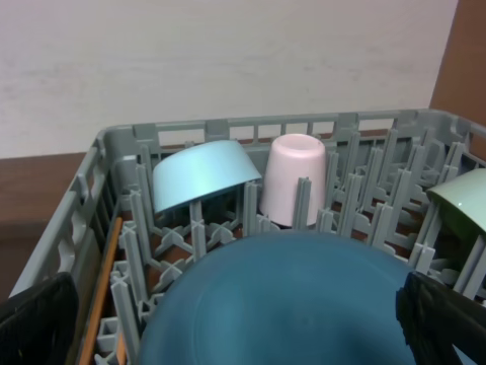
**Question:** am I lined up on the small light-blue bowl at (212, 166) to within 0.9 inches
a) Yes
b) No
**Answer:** b)

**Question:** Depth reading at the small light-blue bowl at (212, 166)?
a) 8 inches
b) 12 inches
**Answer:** b)

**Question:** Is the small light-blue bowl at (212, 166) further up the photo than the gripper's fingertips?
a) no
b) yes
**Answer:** b)

